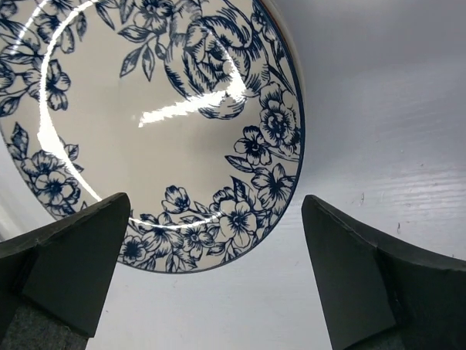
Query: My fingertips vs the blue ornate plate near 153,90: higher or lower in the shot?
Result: In the shot, the fingertips appear lower than the blue ornate plate near 153,90.
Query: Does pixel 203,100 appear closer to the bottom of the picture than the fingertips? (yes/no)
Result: No.
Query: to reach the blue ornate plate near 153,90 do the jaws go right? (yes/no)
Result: no
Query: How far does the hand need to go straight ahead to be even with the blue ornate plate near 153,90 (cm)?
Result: Close to 7.6 cm.
